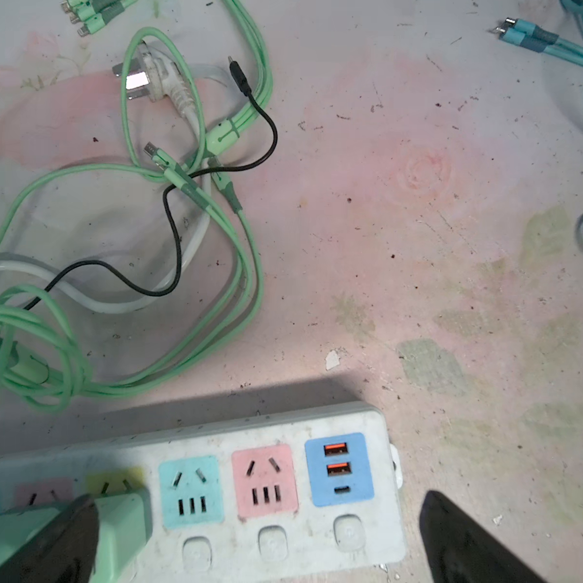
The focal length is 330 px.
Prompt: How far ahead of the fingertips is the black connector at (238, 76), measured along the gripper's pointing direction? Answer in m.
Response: Close to 0.207 m.

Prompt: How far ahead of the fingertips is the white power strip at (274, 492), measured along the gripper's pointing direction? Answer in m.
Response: Close to 0.061 m.

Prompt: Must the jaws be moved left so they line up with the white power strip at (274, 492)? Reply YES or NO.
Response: NO.

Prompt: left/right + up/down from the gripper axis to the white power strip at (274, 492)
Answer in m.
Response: Shift 0.011 m right and 0.075 m down.

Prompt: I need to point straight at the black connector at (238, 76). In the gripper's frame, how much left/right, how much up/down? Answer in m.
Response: Move the gripper 0.009 m left and 0.126 m up.

